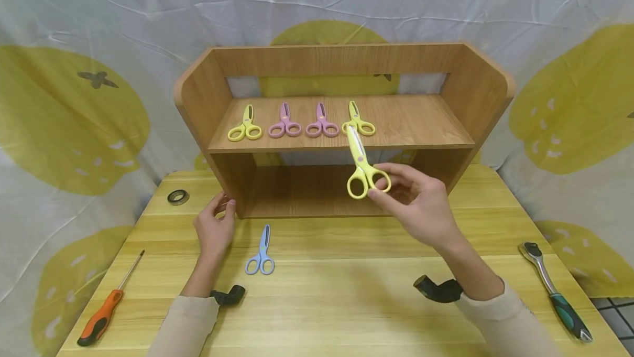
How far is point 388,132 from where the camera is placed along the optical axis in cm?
46.5

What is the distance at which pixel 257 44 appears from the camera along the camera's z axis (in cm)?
49.2

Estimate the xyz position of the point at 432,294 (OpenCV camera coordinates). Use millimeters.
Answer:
(168, 188, 358)

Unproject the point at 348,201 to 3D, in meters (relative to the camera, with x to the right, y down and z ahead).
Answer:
(0.084, 0.068, 0.664)

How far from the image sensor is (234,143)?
450mm

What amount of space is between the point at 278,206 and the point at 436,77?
504 mm

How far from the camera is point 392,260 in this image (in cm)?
56.3

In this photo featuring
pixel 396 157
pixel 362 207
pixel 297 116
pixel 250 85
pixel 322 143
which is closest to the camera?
pixel 322 143

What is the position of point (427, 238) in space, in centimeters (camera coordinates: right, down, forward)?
(14.2, 8.6, 31.6)

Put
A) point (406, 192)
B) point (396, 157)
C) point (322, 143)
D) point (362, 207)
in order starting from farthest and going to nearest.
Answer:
point (396, 157)
point (362, 207)
point (322, 143)
point (406, 192)

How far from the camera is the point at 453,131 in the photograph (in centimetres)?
45.8

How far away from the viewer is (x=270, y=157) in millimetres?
749

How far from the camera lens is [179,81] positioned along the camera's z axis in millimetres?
374

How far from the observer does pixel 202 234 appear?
50.2 centimetres

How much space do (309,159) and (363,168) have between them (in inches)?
15.50

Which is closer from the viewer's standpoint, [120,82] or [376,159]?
[120,82]

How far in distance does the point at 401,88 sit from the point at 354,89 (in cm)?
11.2

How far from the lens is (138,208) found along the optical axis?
0.667m

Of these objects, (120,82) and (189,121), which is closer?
(189,121)

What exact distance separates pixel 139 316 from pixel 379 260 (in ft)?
1.674

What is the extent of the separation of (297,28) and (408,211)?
417 millimetres

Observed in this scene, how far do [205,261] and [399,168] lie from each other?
1.291 ft
